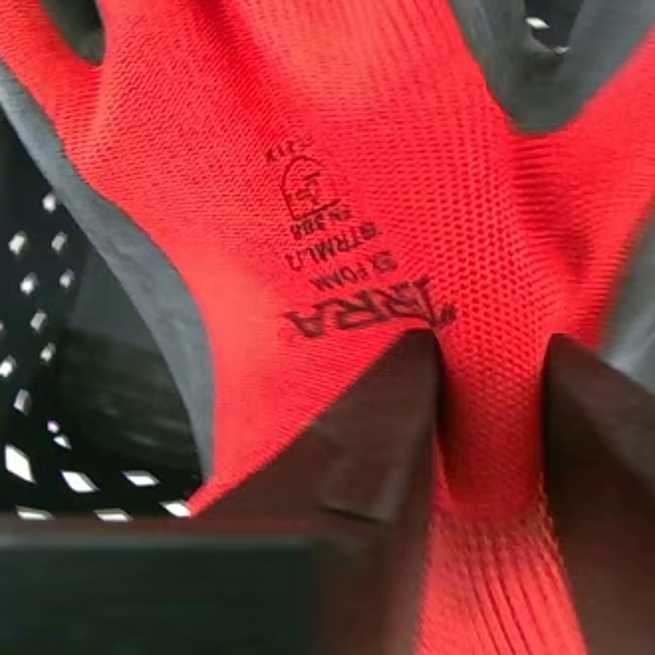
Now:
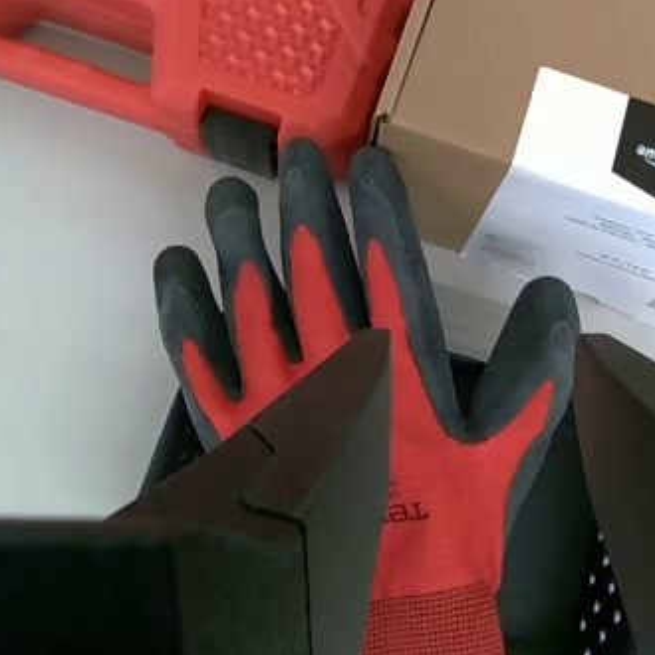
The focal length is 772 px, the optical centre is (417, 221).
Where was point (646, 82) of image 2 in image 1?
out of view
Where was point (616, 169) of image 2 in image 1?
out of view
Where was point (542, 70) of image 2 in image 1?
out of view
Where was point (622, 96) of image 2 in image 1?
out of view
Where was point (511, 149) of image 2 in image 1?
out of view
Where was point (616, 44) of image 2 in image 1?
out of view
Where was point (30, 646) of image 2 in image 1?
on the gripper
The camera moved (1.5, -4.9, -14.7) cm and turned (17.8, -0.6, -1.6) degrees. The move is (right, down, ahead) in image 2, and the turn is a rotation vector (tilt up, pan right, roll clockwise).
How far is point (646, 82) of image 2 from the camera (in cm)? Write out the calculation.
Same point in image 1: out of view, so can't triangulate
Depth ≈ 28.0 cm
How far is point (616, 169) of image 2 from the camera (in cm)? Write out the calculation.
Same point in image 1: out of view, so can't triangulate
Depth ≈ 27.0 cm
